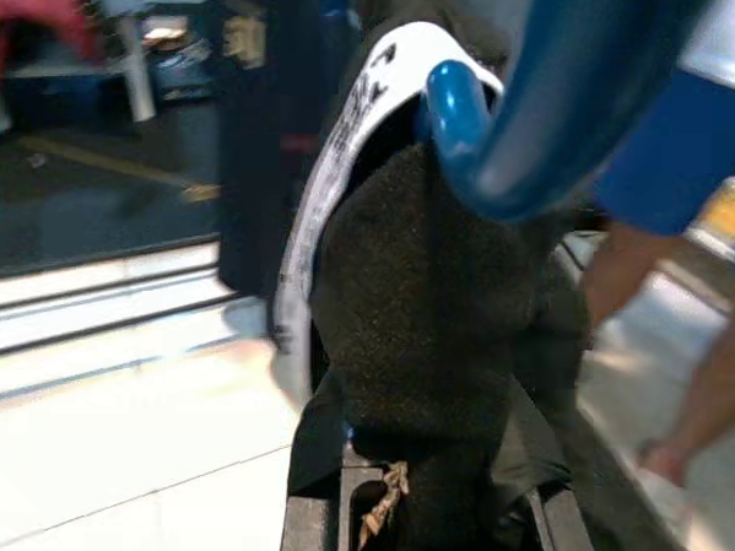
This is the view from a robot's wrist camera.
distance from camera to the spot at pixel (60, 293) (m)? 1.111m
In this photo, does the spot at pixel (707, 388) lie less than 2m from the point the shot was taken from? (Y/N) Y
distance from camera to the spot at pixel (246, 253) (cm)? 87.1cm
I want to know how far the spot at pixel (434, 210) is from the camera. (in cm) 6.6cm
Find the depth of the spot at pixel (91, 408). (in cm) 91.4cm
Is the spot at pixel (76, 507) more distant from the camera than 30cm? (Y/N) Y
